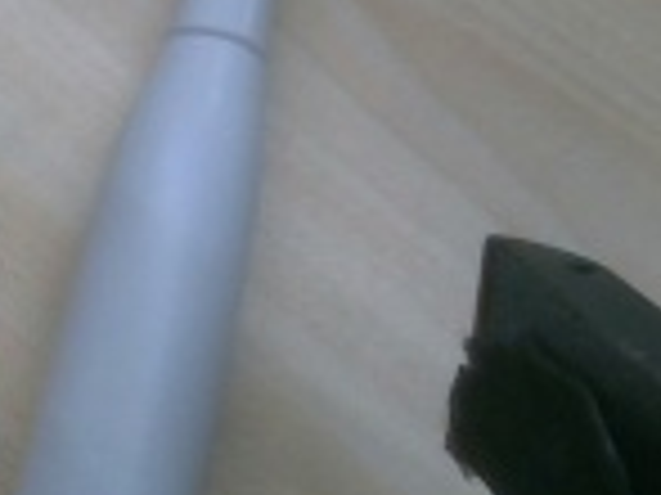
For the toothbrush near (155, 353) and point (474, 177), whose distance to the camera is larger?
point (474, 177)
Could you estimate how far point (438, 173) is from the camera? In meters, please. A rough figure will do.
0.17
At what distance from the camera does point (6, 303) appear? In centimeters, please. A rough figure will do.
15
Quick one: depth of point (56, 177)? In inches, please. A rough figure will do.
6
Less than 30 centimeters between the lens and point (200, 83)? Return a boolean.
True
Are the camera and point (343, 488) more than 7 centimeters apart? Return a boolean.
True
